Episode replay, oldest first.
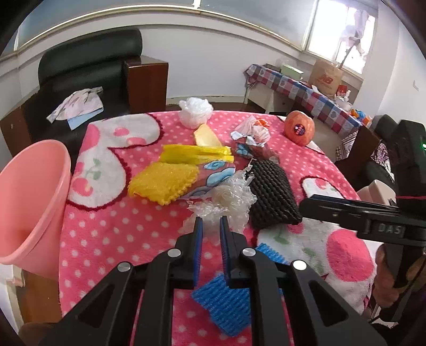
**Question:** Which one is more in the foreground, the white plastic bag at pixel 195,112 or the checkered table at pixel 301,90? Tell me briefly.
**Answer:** the white plastic bag

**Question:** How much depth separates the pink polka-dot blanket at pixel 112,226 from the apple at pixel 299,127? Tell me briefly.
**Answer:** 15.8 cm, approximately.

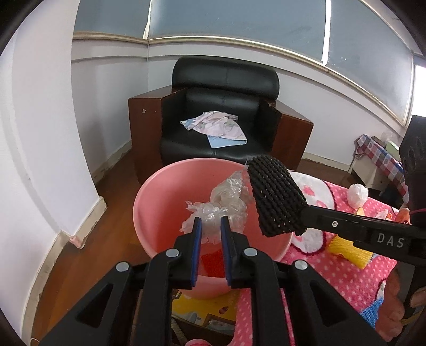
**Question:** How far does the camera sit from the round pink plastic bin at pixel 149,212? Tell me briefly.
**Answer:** 22.8 cm, roughly.

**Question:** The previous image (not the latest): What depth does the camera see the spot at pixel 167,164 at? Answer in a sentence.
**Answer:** That's 18.0 cm.

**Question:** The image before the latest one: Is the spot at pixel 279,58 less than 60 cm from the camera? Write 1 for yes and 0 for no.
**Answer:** 0

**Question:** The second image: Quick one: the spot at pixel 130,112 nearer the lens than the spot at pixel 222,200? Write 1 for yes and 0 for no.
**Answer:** 0

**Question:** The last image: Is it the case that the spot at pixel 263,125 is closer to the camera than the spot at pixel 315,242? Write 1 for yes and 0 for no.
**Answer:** 0

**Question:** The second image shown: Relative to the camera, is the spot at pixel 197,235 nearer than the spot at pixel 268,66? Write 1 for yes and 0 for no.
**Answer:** 1

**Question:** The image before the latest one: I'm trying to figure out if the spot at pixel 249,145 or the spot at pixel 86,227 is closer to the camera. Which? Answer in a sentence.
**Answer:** The nearer one is the spot at pixel 86,227.

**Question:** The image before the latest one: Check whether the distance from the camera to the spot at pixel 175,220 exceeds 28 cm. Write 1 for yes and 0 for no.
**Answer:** 0

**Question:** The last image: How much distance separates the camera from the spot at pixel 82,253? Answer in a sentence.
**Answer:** It's roughly 54.1 cm from the lens.

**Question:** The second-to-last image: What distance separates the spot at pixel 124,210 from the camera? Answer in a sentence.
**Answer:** It's 16.8 cm away.

